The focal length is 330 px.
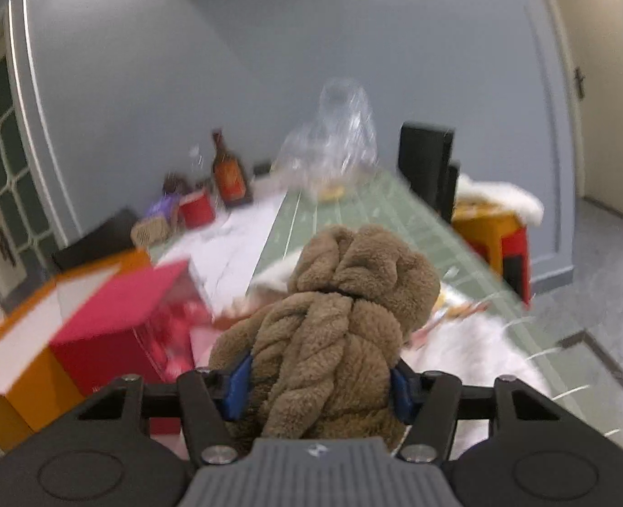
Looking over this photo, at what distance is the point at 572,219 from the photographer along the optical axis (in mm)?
1211

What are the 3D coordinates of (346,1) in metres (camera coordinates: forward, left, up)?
(0.927, -0.111, 0.862)

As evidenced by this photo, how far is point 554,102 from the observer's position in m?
1.020

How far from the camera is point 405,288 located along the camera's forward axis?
5.29 inches

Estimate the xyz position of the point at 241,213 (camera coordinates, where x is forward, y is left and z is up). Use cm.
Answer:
(94.3, 19.5, 11.2)

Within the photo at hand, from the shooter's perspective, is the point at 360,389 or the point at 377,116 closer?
the point at 360,389

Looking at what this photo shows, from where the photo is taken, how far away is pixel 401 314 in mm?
130

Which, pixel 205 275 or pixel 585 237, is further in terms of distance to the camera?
pixel 585 237

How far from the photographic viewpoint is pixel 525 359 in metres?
0.218

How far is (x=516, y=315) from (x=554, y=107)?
127.3 centimetres

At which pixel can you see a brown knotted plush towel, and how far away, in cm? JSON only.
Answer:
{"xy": [339, 328], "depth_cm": 11.6}

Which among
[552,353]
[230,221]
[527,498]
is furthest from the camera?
[230,221]

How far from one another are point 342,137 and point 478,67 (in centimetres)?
64.9

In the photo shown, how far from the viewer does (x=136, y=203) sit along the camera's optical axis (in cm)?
119.5

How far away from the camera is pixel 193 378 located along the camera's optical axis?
94mm

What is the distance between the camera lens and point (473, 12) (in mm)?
914

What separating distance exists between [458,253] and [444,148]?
288 mm

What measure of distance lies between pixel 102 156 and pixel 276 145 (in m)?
0.698
